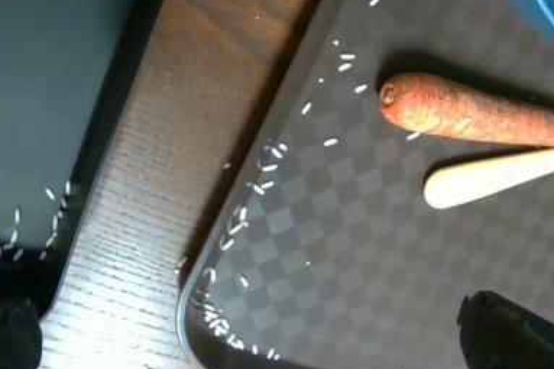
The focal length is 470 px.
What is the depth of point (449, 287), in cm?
26.9
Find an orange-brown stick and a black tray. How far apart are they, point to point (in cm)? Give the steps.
Orange-brown stick: at (431, 106), depth ≈ 20.4 cm
Black tray: at (363, 262), depth ≈ 25.1 cm
Gap in the image plane ≈ 8.1 cm
Depth gap = 25.1 - 20.4 = 4.7 cm
Distance = √(gap in the image plane² + depth gap²) = √(8.1² + 4.7²) = 9.4 cm
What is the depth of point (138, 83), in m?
0.203
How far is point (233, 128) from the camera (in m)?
0.218
